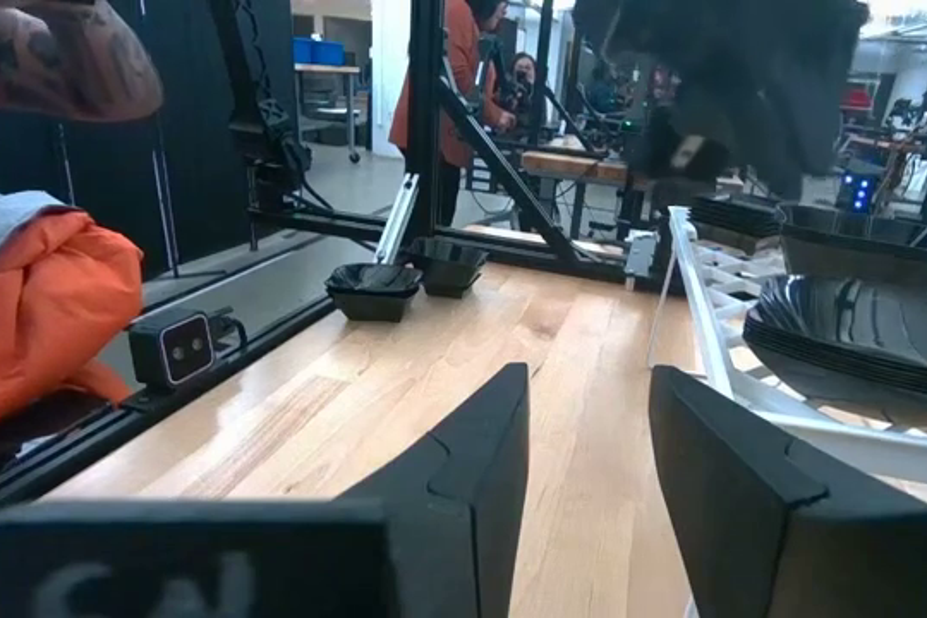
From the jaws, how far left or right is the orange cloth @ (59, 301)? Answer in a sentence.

Centering the tool tip on the orange cloth @ (59, 301) calls for a sideways translation of 34.7 cm to the left.

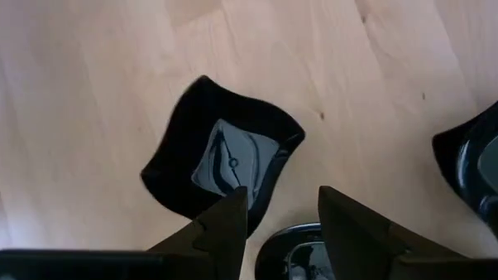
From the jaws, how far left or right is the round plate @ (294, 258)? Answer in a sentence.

Centering the tool tip on the round plate @ (294, 258) calls for a sideways translation of 2.0 cm to the right.

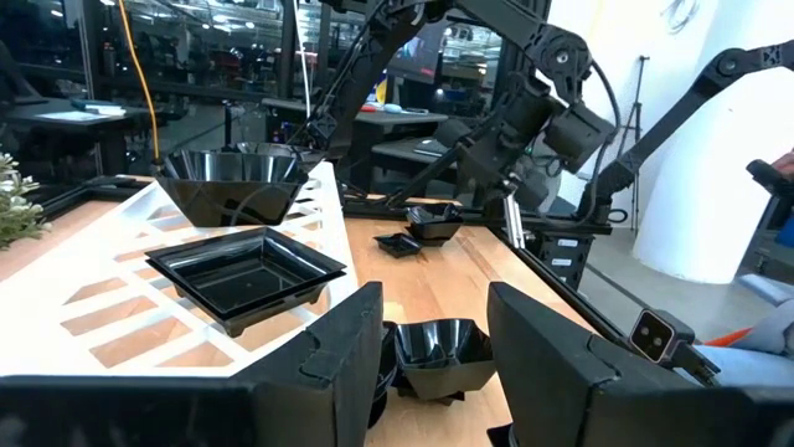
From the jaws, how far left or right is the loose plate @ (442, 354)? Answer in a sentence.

Centering the tool tip on the loose plate @ (442, 354) calls for a sideways translation of 2.5 cm to the right.

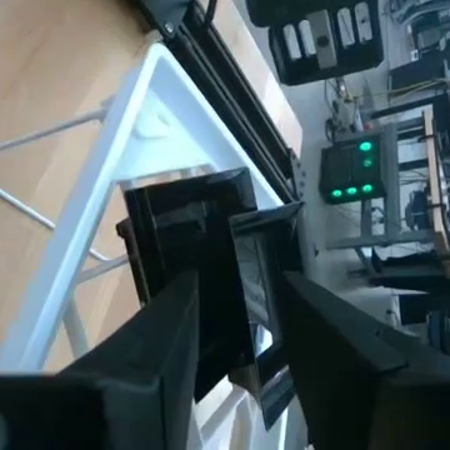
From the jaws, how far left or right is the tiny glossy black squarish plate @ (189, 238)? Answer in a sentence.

Centering the tool tip on the tiny glossy black squarish plate @ (189, 238) calls for a sideways translation of 1.2 cm to the left.

